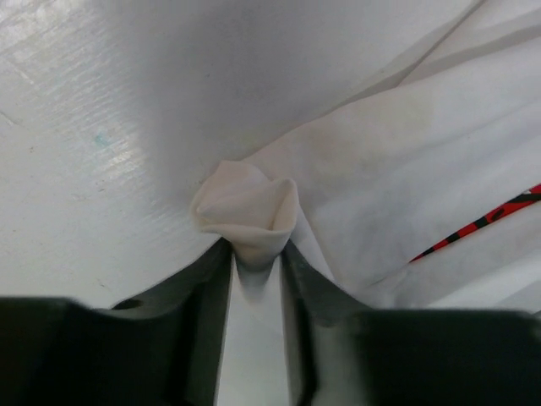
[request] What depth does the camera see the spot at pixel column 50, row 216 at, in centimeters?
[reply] Roughly 13.8 centimeters from the viewpoint.
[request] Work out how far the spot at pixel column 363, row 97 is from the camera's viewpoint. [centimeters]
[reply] The depth is 14.0 centimeters.
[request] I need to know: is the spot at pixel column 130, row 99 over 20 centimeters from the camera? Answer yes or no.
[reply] no
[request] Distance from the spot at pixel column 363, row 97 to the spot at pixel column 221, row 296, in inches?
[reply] Approximately 3.9 inches.
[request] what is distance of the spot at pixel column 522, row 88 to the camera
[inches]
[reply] Around 5.9 inches.
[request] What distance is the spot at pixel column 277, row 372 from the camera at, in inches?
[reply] Maybe 10.8 inches.
